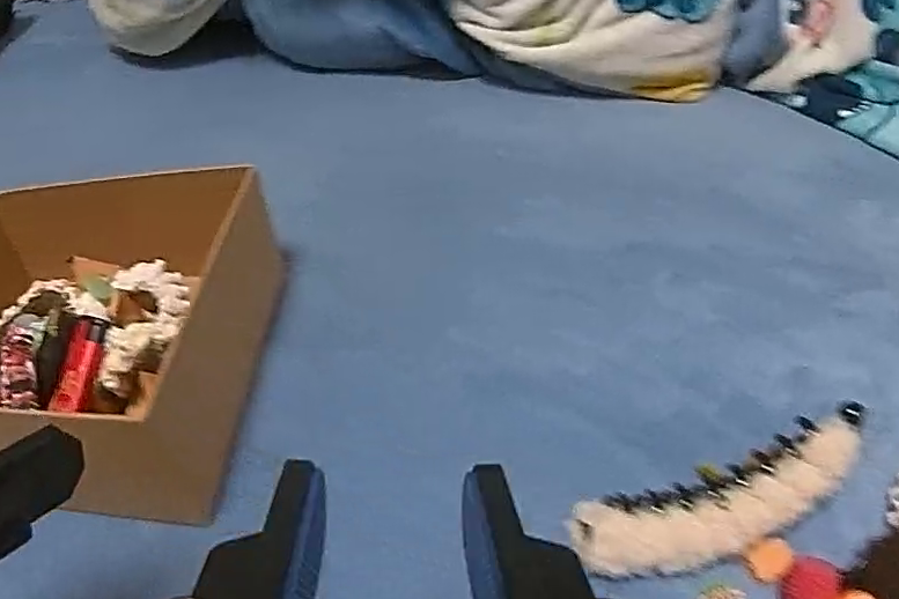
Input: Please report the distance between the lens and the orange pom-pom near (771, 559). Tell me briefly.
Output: Roughly 9.7 in from the viewpoint.
